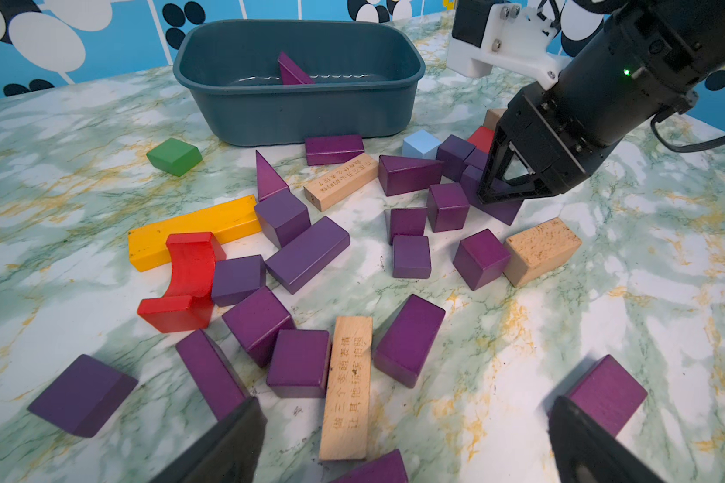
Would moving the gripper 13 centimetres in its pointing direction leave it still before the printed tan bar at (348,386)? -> no
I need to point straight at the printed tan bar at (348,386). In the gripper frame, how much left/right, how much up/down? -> left by 3.1 centimetres, down by 6.0 centimetres
